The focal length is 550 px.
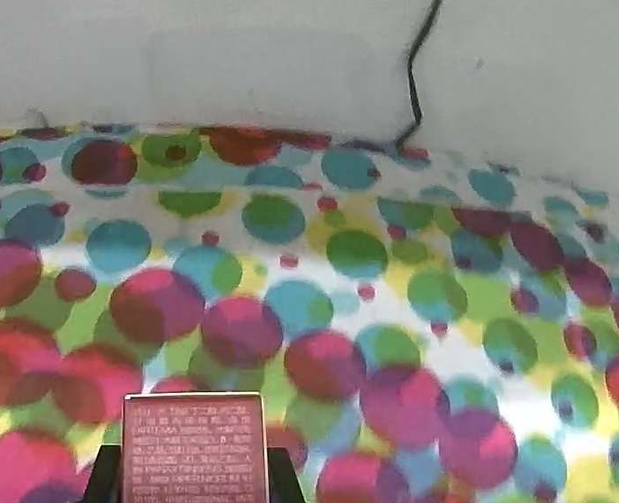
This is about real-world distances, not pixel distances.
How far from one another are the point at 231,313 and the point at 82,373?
0.054 metres

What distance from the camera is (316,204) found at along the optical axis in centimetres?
22.1

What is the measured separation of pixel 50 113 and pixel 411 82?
160mm

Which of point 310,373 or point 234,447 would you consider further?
point 310,373

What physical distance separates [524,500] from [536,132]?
0.168 metres

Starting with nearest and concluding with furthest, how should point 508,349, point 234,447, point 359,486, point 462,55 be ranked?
point 234,447, point 359,486, point 508,349, point 462,55

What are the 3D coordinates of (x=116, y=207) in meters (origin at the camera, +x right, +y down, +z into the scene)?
(-0.074, -0.018, 0.202)

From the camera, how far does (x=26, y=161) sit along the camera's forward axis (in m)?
0.211

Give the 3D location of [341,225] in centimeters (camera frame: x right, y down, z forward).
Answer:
(1.3, -1.0, 21.7)

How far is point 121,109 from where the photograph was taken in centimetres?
22.9

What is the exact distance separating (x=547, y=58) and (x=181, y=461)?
0.711 ft

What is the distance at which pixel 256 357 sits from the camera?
0.174 metres

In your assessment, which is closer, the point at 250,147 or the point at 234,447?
the point at 234,447

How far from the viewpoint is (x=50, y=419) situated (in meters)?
0.147

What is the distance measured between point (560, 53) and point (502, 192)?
2.84 inches

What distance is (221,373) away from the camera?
168mm

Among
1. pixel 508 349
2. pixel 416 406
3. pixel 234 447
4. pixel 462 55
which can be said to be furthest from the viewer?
pixel 462 55

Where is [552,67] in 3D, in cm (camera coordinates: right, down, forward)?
(11.1, -8.3, 21.9)

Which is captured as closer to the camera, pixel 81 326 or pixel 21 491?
pixel 21 491

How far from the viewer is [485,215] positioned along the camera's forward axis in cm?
23.8

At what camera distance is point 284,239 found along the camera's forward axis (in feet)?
0.680

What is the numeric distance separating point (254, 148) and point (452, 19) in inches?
3.96

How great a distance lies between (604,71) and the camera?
0.218 metres
